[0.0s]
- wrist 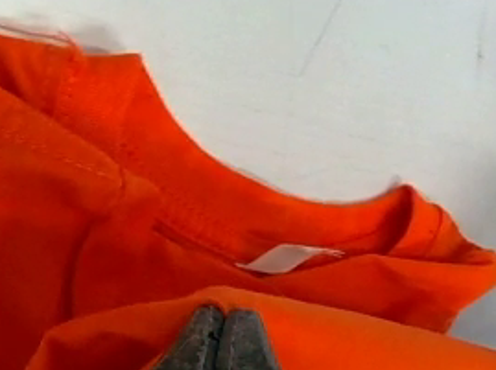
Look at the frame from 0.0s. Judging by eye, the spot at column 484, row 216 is 38.0 cm from the camera.
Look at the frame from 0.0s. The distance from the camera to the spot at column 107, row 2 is 21.7 cm.
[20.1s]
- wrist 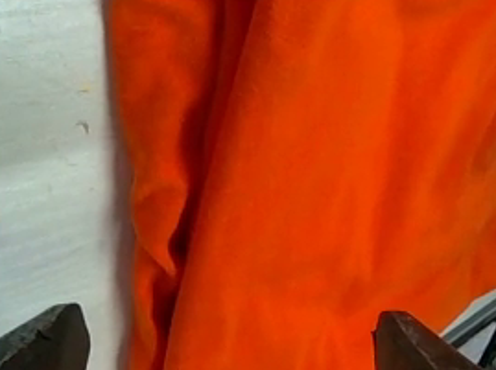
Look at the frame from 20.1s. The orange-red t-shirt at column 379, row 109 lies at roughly 22.2 cm from the camera.
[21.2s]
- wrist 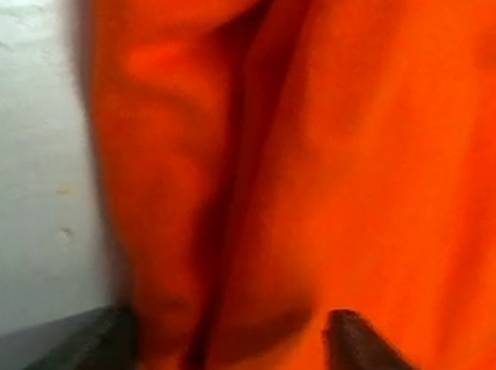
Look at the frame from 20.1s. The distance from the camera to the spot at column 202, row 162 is 18.2 cm.
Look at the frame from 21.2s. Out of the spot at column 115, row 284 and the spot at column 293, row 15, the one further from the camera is the spot at column 115, row 284.
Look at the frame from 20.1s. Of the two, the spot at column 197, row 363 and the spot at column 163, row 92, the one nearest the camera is the spot at column 163, row 92.
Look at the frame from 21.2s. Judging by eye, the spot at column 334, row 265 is 15.4 cm from the camera.
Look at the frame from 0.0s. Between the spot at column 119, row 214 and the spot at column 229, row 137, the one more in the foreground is the spot at column 119, row 214.
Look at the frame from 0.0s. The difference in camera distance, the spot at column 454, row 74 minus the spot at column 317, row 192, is 4.9 cm.
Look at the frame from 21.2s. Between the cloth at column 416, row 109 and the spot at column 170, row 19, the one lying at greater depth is the cloth at column 416, row 109.
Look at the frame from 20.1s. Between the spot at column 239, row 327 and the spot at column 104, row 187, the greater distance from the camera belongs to the spot at column 239, row 327.
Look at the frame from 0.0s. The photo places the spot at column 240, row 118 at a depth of 25.9 cm.
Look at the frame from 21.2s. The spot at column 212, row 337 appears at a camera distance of 14.7 cm.
